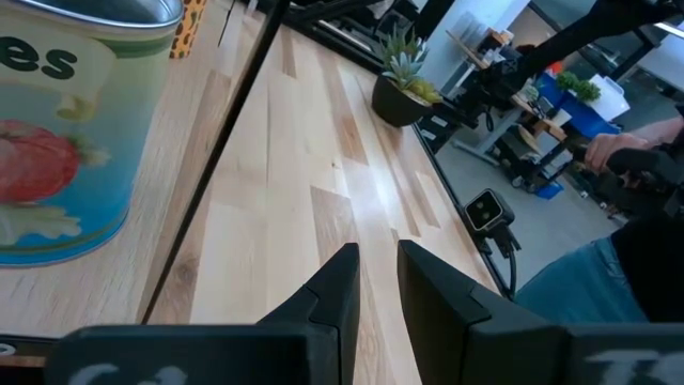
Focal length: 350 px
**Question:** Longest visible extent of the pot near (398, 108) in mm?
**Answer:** About 85mm.

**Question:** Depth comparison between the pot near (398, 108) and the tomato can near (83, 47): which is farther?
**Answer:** The pot.

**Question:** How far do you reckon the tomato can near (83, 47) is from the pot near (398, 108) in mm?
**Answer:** About 500mm.

